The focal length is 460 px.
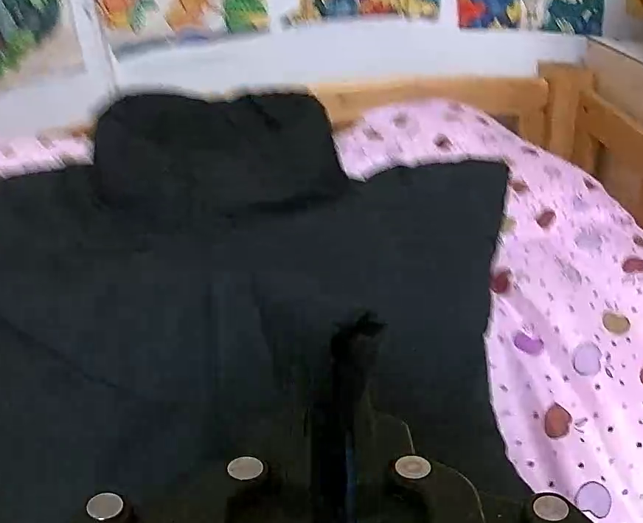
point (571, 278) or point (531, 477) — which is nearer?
point (531, 477)

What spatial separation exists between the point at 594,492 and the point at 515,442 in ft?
0.157

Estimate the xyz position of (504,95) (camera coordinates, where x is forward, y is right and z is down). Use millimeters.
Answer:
(575, 256, -233)

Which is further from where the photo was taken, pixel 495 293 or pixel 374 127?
pixel 374 127

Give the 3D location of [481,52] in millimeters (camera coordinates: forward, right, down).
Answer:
(601, 237, -312)

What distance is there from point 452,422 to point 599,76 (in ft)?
1.903

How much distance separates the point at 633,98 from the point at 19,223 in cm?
69.0

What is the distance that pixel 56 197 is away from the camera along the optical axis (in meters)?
0.368

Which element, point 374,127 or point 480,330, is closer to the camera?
point 480,330

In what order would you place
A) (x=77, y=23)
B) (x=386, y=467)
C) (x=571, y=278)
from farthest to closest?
(x=77, y=23), (x=571, y=278), (x=386, y=467)

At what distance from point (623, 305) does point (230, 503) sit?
0.255 meters

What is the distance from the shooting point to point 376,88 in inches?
23.09

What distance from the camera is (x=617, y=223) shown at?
0.965 feet

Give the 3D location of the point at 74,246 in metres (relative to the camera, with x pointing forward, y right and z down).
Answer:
(0.333, -0.201, -0.012)

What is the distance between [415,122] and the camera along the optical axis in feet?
1.543

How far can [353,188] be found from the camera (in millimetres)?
341

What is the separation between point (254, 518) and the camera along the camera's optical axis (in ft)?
0.231

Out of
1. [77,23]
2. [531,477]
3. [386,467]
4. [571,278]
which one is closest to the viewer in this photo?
[386,467]

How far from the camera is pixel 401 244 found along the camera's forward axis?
268 millimetres

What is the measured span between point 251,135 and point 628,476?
0.362 meters

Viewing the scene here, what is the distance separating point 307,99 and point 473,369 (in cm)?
24.2

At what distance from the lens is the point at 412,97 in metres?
0.586

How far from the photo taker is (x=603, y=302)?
0.237 metres
